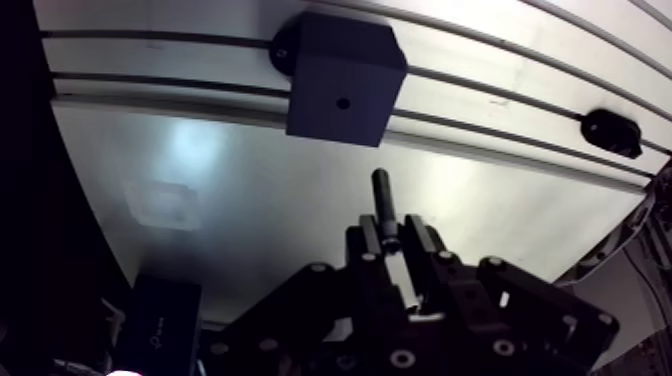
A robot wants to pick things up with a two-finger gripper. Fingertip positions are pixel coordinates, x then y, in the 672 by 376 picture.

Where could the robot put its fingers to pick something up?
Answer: [[598, 157], [629, 108]]

